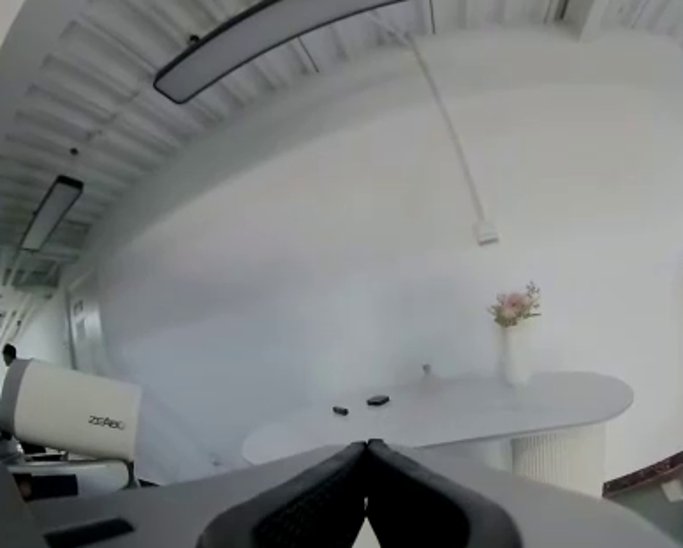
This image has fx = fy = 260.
How far apart are pixel x=381, y=177 and pixel x=321, y=117 in real space, point to point?
A) 96 centimeters B) 53 centimeters
B

For this image, determine the depth of pixel x=321, y=117.
A) 138 centimeters B) 79 centimeters C) 241 centimeters D) 420 centimeters
A

What's the camera depth reading for pixel x=381, y=177?
A) 71 centimeters B) 121 centimeters
B

